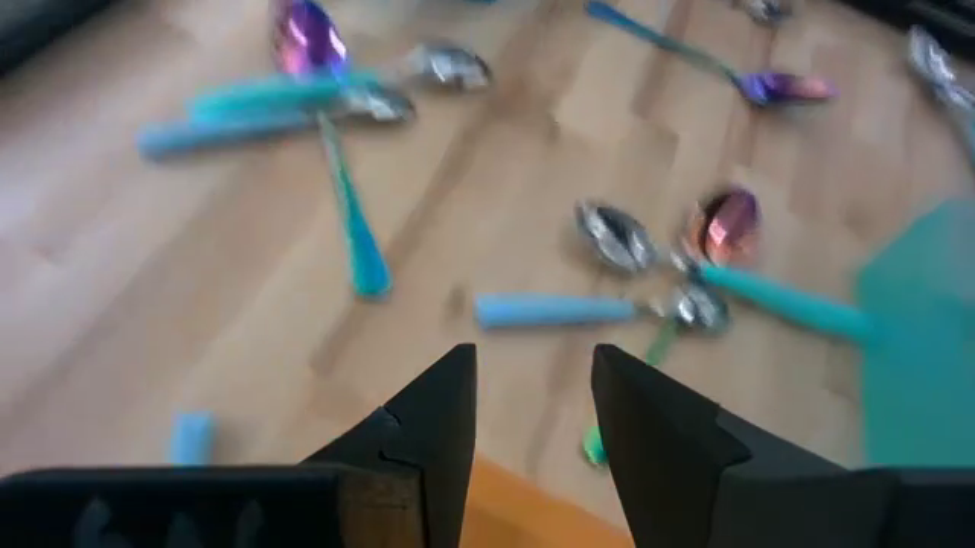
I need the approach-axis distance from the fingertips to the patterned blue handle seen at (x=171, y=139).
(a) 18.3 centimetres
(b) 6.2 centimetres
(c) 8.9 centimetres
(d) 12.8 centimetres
(a) 18.3 centimetres
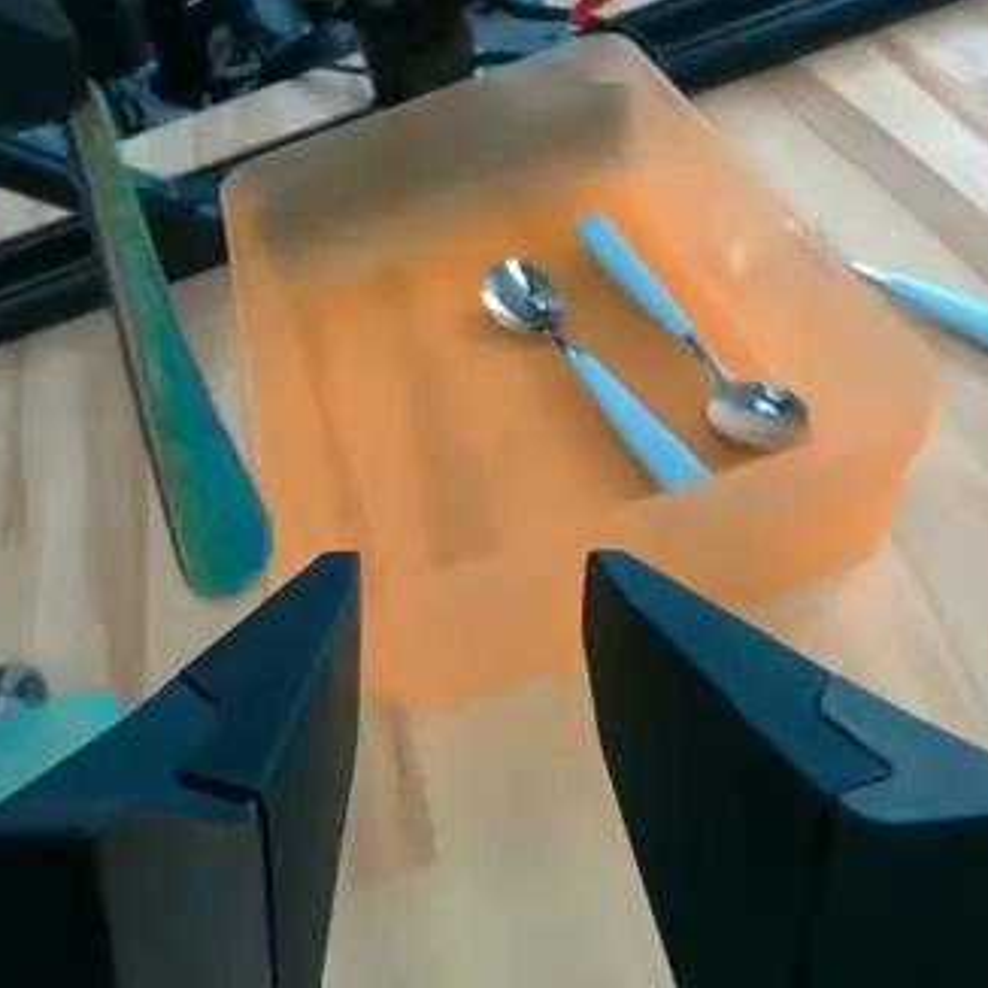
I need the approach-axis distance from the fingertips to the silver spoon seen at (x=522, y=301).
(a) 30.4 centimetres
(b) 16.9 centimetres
(a) 30.4 centimetres
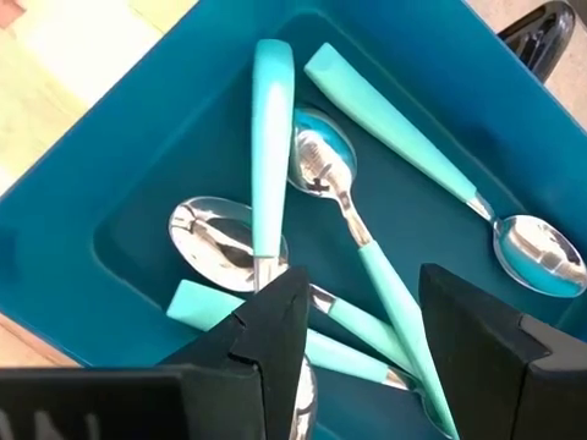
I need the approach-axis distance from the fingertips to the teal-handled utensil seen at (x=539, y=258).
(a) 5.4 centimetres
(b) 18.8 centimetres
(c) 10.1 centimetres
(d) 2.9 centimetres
(c) 10.1 centimetres
